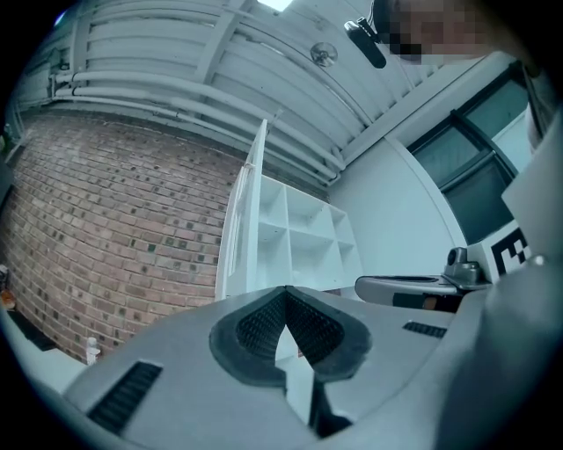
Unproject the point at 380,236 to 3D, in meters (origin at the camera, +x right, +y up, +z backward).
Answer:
(0.937, -0.130, -1.114)

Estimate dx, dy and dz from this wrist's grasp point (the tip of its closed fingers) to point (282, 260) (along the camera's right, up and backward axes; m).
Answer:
(-0.010, -0.128, -0.523)

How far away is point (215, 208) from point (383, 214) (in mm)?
1468

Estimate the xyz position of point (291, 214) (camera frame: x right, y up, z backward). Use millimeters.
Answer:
(69, 71, -1093)

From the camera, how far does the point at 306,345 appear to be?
75mm

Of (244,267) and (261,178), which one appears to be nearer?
(244,267)

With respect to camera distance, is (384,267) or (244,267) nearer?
(244,267)

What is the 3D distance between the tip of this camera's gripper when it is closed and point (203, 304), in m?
0.70

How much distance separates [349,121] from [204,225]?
6.028ft

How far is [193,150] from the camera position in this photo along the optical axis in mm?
888

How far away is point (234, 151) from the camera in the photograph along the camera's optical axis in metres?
1.15

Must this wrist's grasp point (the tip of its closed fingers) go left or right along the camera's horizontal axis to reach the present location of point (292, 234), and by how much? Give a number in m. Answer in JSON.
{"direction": "right", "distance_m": 0.044}

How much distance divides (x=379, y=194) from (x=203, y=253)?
1613mm

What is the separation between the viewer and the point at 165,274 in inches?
19.92

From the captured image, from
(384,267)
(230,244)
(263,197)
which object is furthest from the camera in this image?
(384,267)

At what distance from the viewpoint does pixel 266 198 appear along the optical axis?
91.9 centimetres

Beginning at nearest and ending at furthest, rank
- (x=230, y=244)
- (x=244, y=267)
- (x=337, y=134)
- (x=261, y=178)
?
1. (x=244, y=267)
2. (x=230, y=244)
3. (x=261, y=178)
4. (x=337, y=134)

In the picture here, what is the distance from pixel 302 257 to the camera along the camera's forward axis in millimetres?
952

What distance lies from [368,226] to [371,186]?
452mm

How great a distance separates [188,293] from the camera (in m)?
0.53

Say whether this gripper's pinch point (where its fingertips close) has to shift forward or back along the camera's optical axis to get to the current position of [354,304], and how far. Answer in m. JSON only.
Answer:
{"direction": "back", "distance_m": 0.039}

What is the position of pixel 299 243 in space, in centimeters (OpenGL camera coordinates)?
(10.9, -13.8, -88.0)

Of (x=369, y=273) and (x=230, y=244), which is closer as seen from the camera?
(x=230, y=244)

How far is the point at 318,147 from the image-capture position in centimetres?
119.0

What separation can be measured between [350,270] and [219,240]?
3.198 feet

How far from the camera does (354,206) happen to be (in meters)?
1.43

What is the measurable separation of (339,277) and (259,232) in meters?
0.57
